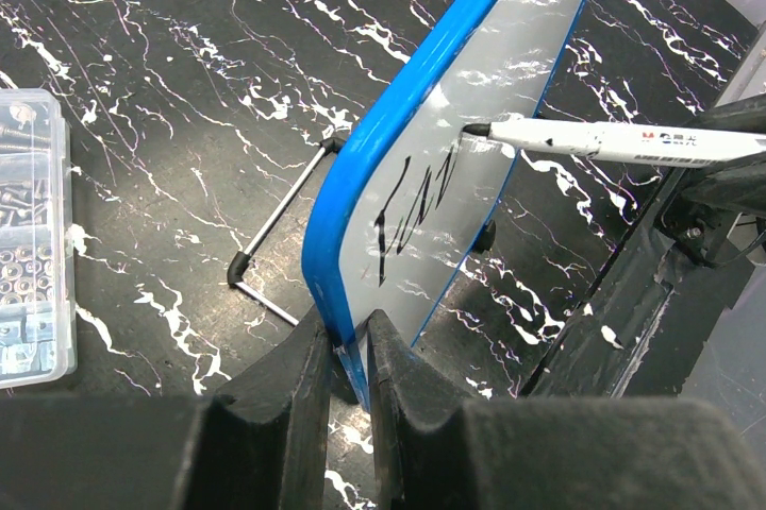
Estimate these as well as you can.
Q1. To bring the metal bracket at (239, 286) to the middle of the view, should the image content be dragged right or left?
A1. right

Q2. To set a cup down right next to the metal bracket, which side of the image should it go on, left or right?
A2. left

